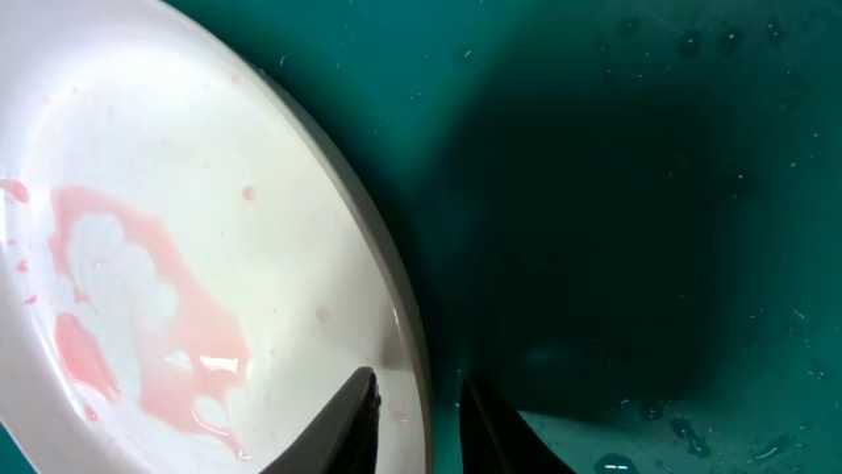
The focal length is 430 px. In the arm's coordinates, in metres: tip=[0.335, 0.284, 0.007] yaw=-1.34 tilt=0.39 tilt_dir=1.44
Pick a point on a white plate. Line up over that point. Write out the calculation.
White plate: pixel (205, 291)
Spot straight below the gripper: (421, 382)
Error right in the image ≈ -0.065 m
Error up in the image ≈ 0.011 m
Image right, in the arm's axes = (cos(yaw), sin(yaw)) = (cos(-1.34), sin(-1.34)) = (0.229, -0.973)
Image up, in the arm's axes = (-sin(yaw), cos(yaw)) = (0.973, 0.229)
Move = error right × image right + error up × image up = -0.065 × (0.229, -0.973) + 0.011 × (0.973, 0.229) = (-0.004, 0.066) m
Target = tip + move = (0.335, 0.284) + (-0.004, 0.066) = (0.331, 0.350) m
Distance to move = √((-0.004)² + 0.066²) = 0.066 m
Lined up to begin with (within 0.02 m)? 0.066 ≥ 0.02, so no
